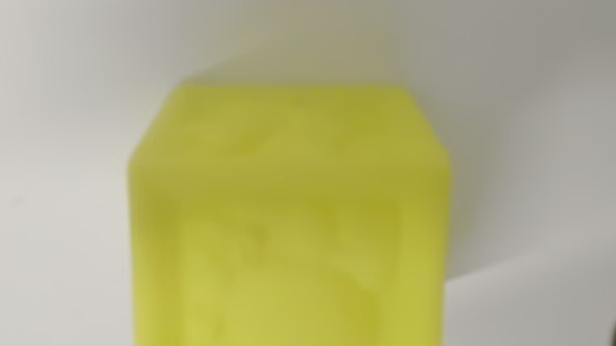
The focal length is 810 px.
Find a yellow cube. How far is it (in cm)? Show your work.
Pixel: (290, 205)
Endpoints: (133, 261), (442, 263)
Size in pixels = sqrt((442 - 133)**2 + (263 - 261)**2) = 309 px
Actual size ~ 5.3 cm
Distance from the camera = focal length * actual size / size in pixels = 810 * 5.3 / 309 = 13.9 cm
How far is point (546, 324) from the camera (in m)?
0.20
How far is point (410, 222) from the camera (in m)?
0.14
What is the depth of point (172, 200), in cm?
13.5
